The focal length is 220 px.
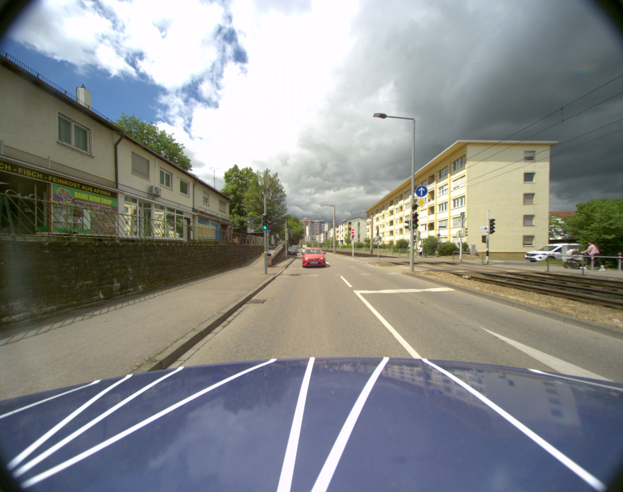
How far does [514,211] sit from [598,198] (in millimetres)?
57528

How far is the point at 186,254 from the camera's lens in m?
9.71

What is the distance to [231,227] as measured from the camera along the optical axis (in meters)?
30.6

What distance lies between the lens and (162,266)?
7.92m

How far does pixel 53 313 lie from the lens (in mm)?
4463

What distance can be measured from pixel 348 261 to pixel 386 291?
15939 mm

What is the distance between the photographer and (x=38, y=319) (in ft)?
13.8

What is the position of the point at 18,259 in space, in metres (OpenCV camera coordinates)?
(-5.47, 0.20, 4.07)

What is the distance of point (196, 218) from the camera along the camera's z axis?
820 inches

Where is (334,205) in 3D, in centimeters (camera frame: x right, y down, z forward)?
(437, -845, 4308)

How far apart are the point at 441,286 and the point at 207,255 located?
35.8 ft

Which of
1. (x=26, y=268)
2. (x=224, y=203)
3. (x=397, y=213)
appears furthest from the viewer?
(x=397, y=213)

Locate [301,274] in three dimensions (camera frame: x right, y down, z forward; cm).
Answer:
(-67, 157, 1328)

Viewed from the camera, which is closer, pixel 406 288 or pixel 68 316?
pixel 68 316

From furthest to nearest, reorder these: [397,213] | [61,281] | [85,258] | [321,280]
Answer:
[397,213]
[321,280]
[85,258]
[61,281]

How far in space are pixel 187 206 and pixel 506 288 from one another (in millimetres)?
22544

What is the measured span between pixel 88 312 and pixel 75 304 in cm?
34

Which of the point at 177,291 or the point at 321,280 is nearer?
the point at 177,291

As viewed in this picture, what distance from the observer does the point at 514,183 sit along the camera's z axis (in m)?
27.1

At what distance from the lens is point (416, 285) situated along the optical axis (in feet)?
29.3

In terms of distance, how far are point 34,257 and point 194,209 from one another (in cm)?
1804

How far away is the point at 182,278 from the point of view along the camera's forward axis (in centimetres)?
903

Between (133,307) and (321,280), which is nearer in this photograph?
(133,307)
